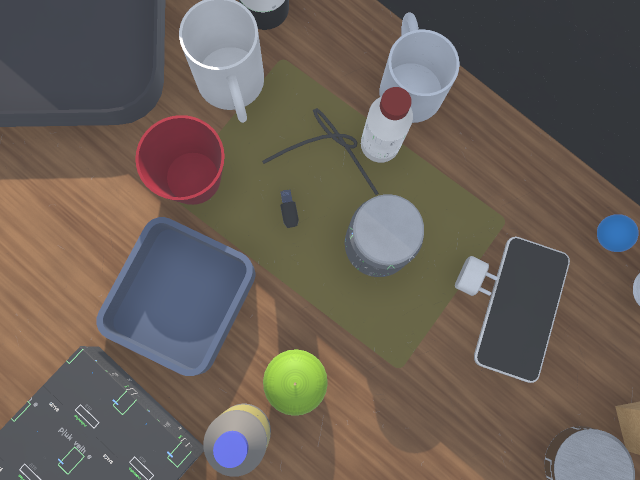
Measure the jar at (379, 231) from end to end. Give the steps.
True size ≈ 7.4 cm
Endpoints: (357, 209), (409, 261)
Size in the image = √((409 − 357)² + (261 − 209)²) = 74 px
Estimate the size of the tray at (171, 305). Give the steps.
True size ≈ 14.1 cm
Endpoints: (146, 357), (206, 236)
Size in the image = √((206 − 146)² + (357 − 236)²) = 135 px
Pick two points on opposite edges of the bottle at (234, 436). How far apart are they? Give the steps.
True size ≈ 5.7 cm
Endpoints: (216, 418), (259, 461)
Size in the image = √((259 − 216)² + (461 − 418)²) = 61 px
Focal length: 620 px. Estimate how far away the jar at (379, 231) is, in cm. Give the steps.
Distance = focal length × true size ÷ size in the image = 620 × 7.4 ÷ 74 = 62.0 cm
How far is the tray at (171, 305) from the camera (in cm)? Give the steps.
Distance = focal length × true size ÷ size in the image = 620 × 14.1 ÷ 135 = 64.8 cm
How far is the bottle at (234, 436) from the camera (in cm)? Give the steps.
Distance = focal length × true size ÷ size in the image = 620 × 5.7 ÷ 61 = 57.9 cm
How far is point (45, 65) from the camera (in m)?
0.737
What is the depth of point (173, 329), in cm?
68.7
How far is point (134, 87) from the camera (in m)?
0.735
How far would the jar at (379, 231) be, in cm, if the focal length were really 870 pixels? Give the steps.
Distance = focal length × true size ÷ size in the image = 870 × 7.4 ÷ 74 = 87.0 cm
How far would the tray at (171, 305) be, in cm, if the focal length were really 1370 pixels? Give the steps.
Distance = focal length × true size ÷ size in the image = 1370 × 14.1 ÷ 135 = 143.1 cm
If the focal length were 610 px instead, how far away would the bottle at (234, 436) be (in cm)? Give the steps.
Distance = focal length × true size ÷ size in the image = 610 × 5.7 ÷ 61 = 57.0 cm
